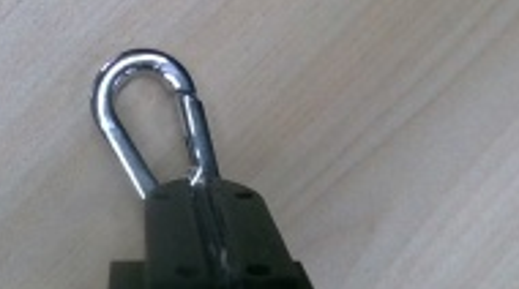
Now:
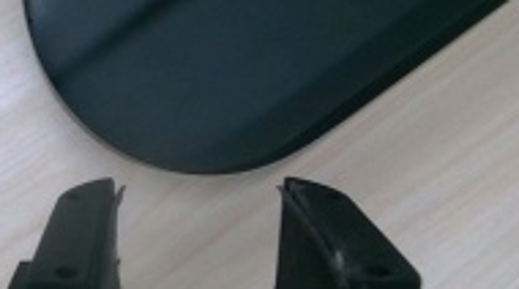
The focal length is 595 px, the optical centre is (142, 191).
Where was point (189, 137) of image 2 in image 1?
out of view
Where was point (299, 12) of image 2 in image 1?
out of view
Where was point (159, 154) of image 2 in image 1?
out of view
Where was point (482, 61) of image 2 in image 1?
out of view
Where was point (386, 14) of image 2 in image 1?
out of view
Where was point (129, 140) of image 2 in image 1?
out of view
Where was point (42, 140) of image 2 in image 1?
out of view
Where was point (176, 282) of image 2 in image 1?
out of view
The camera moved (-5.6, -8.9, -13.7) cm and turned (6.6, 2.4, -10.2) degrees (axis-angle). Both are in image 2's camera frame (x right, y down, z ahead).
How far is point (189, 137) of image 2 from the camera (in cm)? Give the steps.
Match in image 1: out of view, so can't triangulate
Depth by eye ≈ 26.9 cm
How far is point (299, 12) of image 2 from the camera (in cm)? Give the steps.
Match in image 1: out of view, so can't triangulate
Depth by eye ≈ 27.3 cm
